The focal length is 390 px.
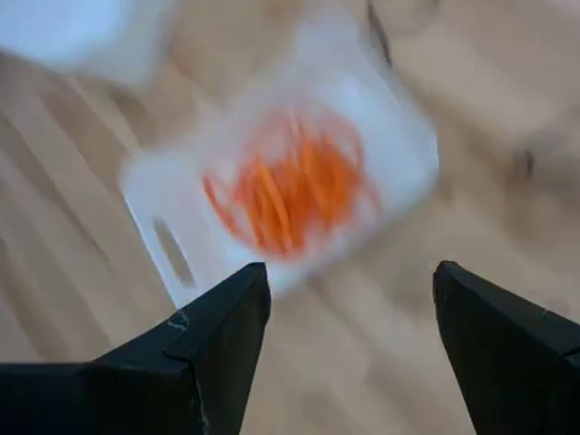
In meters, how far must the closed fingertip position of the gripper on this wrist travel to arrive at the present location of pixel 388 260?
0.197

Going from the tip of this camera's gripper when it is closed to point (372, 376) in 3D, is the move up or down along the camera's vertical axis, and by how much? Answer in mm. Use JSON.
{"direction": "down", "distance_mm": 101}

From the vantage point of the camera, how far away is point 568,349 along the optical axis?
58mm

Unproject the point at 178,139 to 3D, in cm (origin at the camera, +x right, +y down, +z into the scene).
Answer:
(-10.6, -7.5, 38.6)

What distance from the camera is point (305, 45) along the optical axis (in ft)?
1.139

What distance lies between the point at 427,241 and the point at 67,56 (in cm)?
33.6

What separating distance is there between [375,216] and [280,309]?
0.356 feet

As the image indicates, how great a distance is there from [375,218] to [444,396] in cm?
13.7

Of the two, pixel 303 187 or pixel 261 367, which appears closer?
pixel 303 187

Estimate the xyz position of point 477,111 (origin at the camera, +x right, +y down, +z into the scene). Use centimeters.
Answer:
(14.2, -8.0, 28.5)

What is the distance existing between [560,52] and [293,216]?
22.9cm

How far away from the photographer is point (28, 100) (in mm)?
476

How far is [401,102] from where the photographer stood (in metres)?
0.307

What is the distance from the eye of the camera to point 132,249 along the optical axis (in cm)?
39.0

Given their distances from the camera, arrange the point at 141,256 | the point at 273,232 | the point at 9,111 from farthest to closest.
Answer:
the point at 9,111 > the point at 141,256 > the point at 273,232

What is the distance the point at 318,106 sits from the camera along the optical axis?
1.071 feet

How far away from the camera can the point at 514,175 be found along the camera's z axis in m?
0.270

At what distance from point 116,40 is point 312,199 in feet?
0.755

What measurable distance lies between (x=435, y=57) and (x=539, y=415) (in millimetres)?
297

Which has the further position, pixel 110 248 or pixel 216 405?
pixel 110 248

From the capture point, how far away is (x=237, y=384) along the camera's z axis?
0.263 feet

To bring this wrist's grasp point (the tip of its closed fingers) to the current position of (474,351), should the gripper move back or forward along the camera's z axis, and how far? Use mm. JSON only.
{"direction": "back", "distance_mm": 27}

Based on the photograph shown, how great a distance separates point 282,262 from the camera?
1.062 ft

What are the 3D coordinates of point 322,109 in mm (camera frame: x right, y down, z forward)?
(27, -90, 326)

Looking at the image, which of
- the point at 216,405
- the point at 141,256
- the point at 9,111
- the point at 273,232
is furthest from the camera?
the point at 9,111

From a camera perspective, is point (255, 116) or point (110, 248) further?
point (110, 248)

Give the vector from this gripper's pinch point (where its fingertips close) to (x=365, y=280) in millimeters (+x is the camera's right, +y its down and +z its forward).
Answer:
(40, 31, 193)
